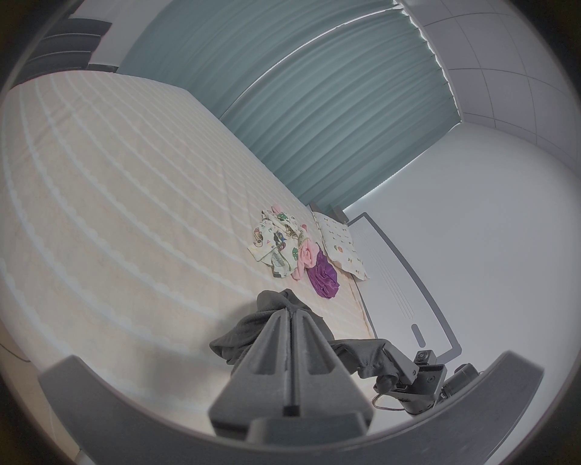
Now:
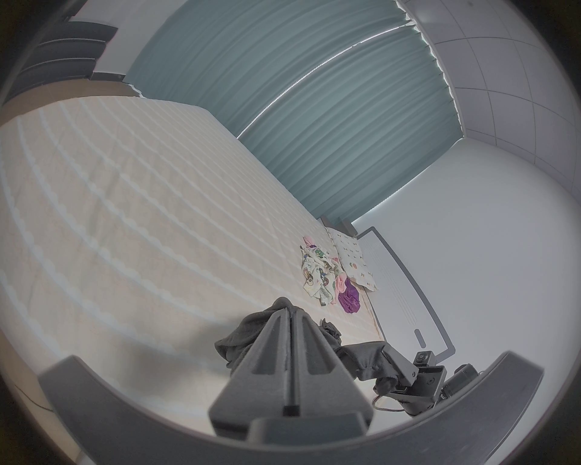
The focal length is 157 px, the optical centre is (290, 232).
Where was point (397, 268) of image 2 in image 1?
[391, 254]
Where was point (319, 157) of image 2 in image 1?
[305, 138]
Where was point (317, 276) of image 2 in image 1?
[268, 237]
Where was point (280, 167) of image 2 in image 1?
[265, 149]
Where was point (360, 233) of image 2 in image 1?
[351, 220]
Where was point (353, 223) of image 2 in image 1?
[345, 211]
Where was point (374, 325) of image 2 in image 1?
[363, 319]
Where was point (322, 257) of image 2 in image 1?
[284, 220]
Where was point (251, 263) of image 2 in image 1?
[167, 197]
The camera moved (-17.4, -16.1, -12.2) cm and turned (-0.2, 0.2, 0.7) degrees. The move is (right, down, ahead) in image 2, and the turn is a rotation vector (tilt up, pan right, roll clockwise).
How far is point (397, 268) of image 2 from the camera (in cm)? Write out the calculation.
Same point in image 1: (391, 254)
Lens distortion: too large to triangulate
Depth by eye ≈ 124.1 cm
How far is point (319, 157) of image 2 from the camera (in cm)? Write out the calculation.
Same point in image 1: (305, 138)
Lens distortion: too large to triangulate
Depth by eye ≈ 154.9 cm
